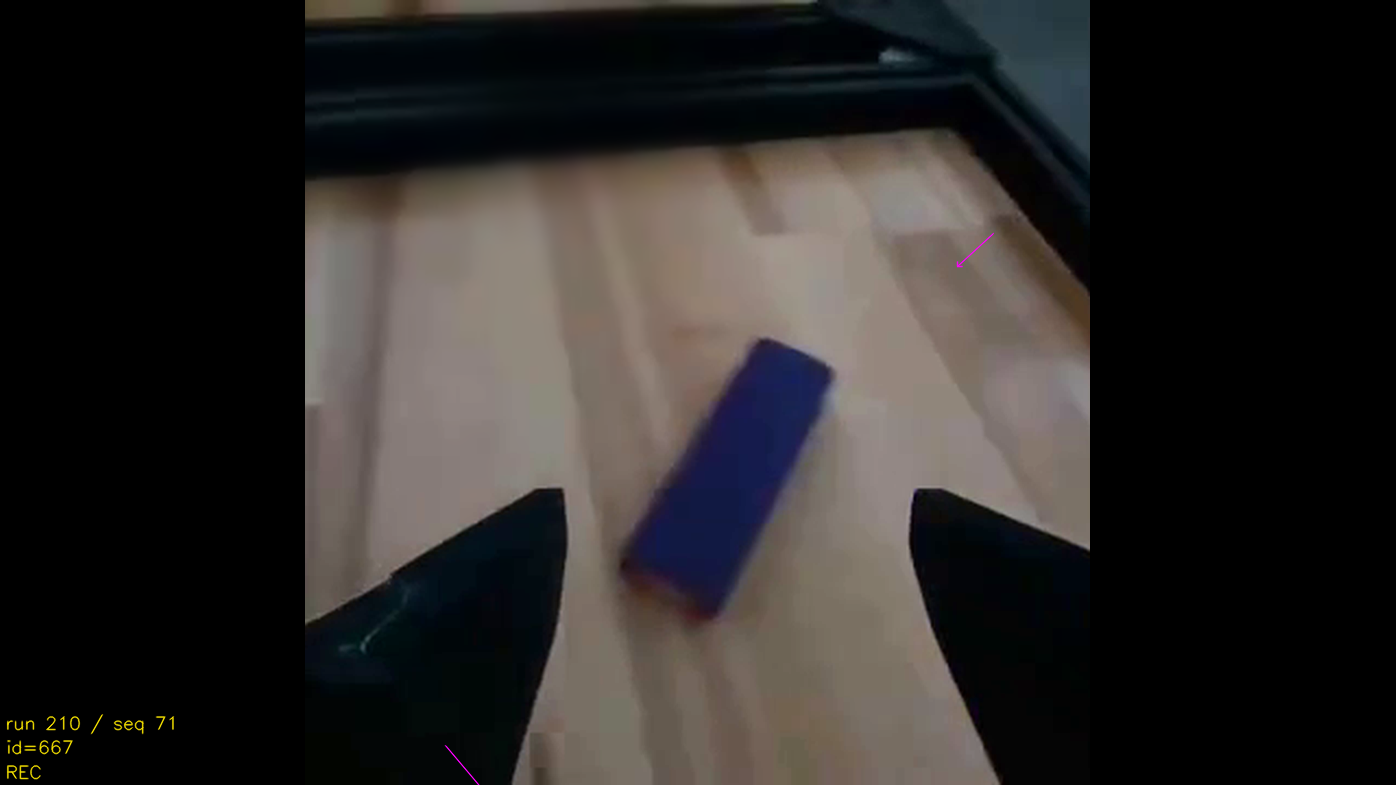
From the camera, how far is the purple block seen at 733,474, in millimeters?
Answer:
Its depth is about 171 millimetres.
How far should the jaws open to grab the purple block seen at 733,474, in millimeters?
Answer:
My estimate is 26 millimetres.
